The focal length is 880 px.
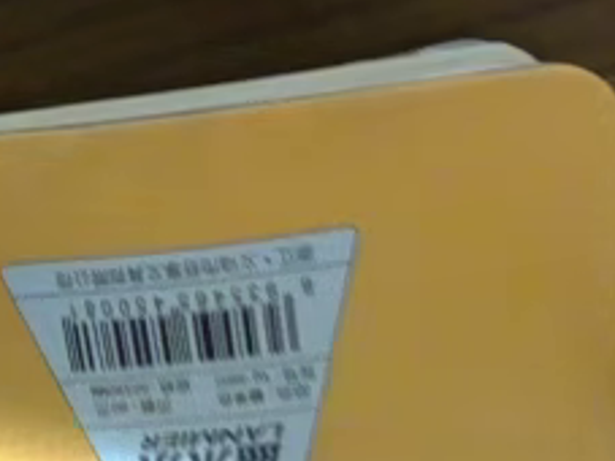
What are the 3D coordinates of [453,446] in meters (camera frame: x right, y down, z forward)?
(0.013, 0.020, 0.085)

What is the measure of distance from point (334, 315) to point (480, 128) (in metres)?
0.02

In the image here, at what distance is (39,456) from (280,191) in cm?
3.4

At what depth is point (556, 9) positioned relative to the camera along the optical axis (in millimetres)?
92

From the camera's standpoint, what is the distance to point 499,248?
0.08 metres

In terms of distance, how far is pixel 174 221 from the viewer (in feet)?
0.25

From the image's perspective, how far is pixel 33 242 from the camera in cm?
7.7

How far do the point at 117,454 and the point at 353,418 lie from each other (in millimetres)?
22

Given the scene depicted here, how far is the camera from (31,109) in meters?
0.09

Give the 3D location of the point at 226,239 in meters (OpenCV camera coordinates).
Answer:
(-0.007, 0.001, 0.078)

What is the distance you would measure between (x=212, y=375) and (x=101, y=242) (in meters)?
0.02

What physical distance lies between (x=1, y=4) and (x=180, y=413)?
0.04 meters

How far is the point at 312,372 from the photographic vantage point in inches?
3.23

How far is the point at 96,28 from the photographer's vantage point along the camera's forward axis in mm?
88

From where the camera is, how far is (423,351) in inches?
3.23

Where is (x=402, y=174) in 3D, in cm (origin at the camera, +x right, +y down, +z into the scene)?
(0.8, -0.5, 7.7)

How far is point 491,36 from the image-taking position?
9.2cm

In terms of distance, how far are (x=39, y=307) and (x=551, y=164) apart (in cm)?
4.7
